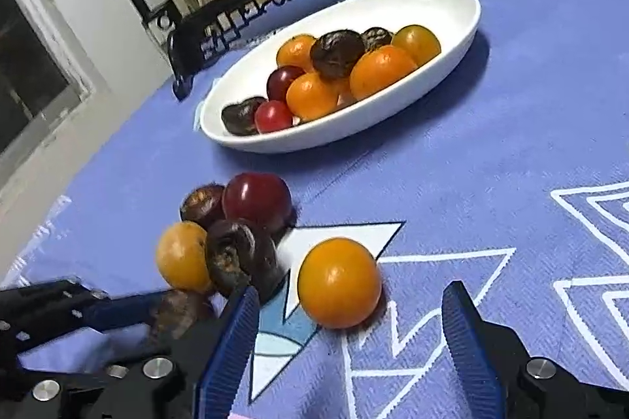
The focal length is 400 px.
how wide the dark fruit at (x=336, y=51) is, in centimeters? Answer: 3.1 cm
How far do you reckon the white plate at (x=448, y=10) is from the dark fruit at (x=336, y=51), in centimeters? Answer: 13.9 cm
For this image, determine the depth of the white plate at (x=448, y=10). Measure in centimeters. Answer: 32.8 cm
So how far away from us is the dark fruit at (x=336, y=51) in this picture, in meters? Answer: 0.256 m
